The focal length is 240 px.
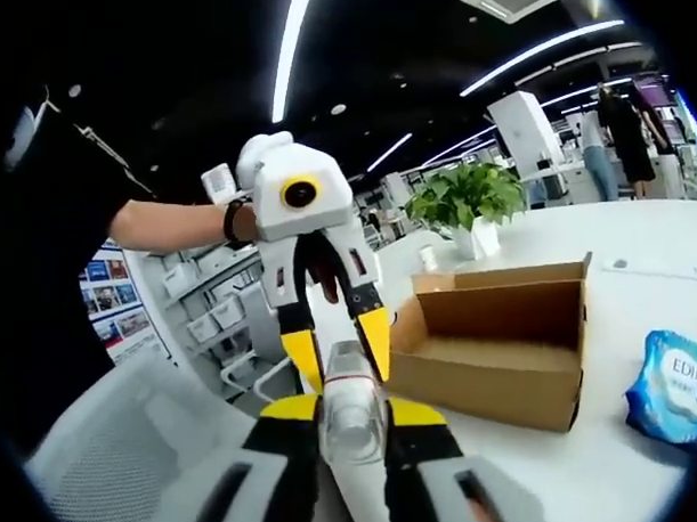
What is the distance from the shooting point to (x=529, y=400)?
0.145m

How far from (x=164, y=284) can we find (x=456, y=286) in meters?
2.416

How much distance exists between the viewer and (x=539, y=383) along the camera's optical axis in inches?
5.26

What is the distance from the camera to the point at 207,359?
6.803 ft

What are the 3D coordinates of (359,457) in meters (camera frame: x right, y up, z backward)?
(0.004, -0.078, -0.073)

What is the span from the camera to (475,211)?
23.11 inches

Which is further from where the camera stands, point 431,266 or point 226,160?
point 226,160

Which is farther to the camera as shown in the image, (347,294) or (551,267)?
(551,267)

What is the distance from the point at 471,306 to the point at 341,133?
4325 mm

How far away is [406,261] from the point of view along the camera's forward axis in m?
1.096

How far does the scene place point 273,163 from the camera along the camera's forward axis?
0.160 metres

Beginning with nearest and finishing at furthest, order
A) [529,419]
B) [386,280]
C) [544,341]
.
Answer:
[529,419]
[544,341]
[386,280]

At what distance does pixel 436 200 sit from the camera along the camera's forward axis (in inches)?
25.75

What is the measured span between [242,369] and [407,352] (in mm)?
2153

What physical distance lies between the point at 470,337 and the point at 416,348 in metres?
0.099

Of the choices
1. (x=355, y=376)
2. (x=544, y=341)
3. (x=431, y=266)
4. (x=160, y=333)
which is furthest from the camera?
(x=160, y=333)

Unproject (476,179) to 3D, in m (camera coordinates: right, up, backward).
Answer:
(0.352, 0.236, -0.578)

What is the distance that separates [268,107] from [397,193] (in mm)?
3969

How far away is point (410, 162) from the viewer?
5.518 metres

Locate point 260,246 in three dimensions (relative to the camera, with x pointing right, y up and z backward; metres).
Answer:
(-0.073, 0.013, -0.193)

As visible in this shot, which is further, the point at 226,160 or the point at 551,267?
the point at 226,160

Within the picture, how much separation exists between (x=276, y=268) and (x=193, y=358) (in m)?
2.388

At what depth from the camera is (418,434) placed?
0.227 feet
